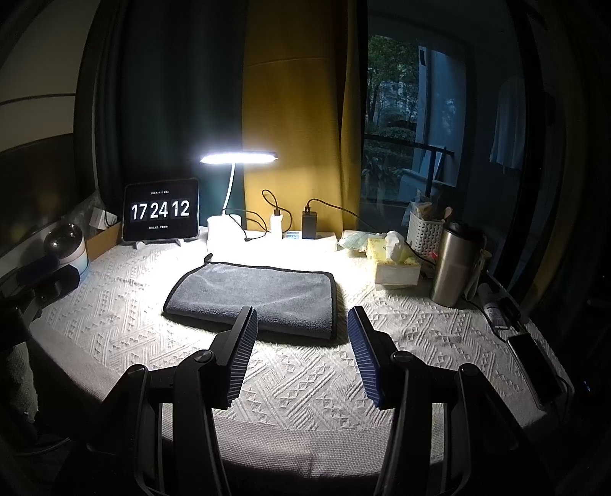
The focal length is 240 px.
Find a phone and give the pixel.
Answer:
[535, 366]

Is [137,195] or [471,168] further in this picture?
[471,168]

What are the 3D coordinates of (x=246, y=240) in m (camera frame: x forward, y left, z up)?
(0.655, 0.160, 0.025)

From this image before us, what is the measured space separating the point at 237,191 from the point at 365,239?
389 mm

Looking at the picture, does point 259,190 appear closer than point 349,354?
No

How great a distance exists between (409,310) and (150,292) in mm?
523

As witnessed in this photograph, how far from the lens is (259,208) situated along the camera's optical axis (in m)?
0.671

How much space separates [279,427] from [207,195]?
2.083ft

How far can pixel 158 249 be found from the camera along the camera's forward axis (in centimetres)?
57.4

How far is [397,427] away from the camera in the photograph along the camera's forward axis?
0.047 m

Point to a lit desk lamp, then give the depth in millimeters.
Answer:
(239, 157), 438 millimeters

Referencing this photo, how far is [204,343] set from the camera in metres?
0.319

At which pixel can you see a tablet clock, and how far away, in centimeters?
(161, 214), 60.0 centimeters

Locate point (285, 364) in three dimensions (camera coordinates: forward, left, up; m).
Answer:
(0.300, 0.024, -0.161)

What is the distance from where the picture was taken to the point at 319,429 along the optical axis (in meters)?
0.210

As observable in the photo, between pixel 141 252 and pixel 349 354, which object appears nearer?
pixel 349 354

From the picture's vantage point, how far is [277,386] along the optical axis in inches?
10.48

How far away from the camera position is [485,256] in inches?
13.74

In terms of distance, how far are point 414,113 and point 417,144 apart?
15.50 inches

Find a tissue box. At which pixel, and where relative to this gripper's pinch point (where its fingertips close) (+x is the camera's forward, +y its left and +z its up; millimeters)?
(394, 267), offset (303, -177, 1)

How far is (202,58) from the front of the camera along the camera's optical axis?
0.458m
